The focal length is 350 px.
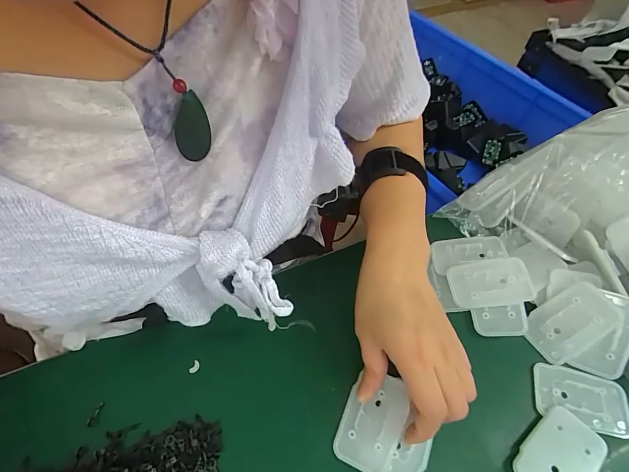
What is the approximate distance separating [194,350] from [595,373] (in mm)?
330

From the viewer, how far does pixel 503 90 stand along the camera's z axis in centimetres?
73.6

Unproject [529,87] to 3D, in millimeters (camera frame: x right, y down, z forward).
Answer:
(426, -293, 688)

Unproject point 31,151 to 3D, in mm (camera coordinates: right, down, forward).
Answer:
(-122, -36, 149)

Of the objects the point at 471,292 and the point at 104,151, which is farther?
the point at 471,292

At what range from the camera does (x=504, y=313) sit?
0.993 feet

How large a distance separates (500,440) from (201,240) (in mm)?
264

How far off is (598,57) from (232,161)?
0.93m

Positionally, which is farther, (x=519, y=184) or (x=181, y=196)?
(x=519, y=184)

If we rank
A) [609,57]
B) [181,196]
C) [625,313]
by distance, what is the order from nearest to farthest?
1. [181,196]
2. [625,313]
3. [609,57]

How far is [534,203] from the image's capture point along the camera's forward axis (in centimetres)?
33.1

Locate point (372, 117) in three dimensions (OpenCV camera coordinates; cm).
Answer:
(5.1, -10.5, 30.6)

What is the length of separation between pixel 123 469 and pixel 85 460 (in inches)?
1.26

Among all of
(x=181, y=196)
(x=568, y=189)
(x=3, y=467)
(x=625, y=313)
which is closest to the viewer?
(x=181, y=196)

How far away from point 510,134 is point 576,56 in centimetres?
26.2

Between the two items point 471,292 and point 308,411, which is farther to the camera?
point 471,292

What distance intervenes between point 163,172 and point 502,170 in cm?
33.8

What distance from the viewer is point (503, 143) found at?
72.9 cm

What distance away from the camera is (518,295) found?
30.3cm

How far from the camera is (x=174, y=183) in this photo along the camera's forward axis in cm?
18.2

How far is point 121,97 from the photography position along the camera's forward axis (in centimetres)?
15.2

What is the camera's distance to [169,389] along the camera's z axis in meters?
0.28

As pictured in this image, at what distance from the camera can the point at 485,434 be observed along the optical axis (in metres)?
0.26
